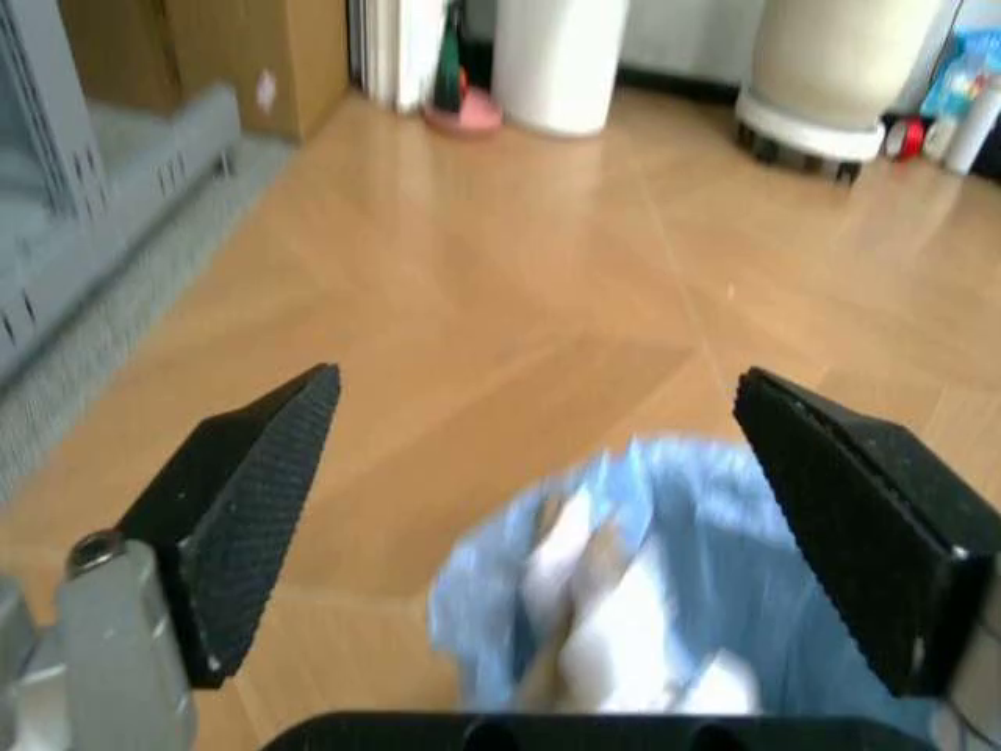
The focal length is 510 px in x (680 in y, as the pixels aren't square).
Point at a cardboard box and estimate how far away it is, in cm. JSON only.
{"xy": [279, 50], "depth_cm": 103.3}
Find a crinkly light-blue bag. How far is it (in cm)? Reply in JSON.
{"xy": [748, 595], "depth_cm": 27.9}
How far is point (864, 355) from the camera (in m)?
0.847
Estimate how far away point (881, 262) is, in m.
1.105
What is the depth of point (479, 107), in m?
1.384
